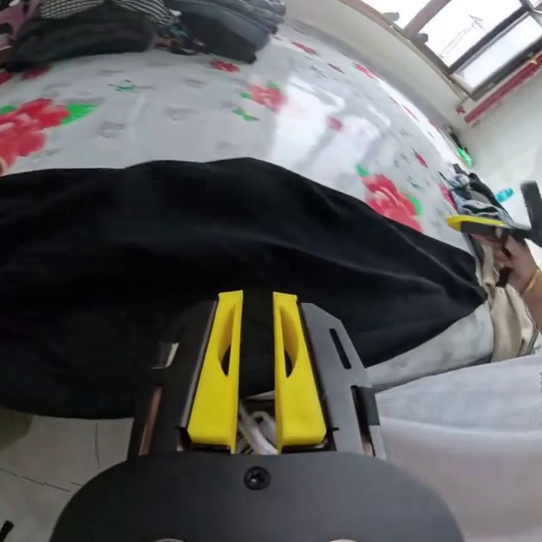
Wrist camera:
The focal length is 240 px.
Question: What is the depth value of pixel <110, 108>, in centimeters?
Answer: Around 29.2 cm

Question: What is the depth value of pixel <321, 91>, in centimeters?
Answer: Around 63.3 cm

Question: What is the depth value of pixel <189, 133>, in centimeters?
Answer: Around 33.3 cm

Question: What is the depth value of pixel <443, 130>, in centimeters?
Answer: Around 167.6 cm

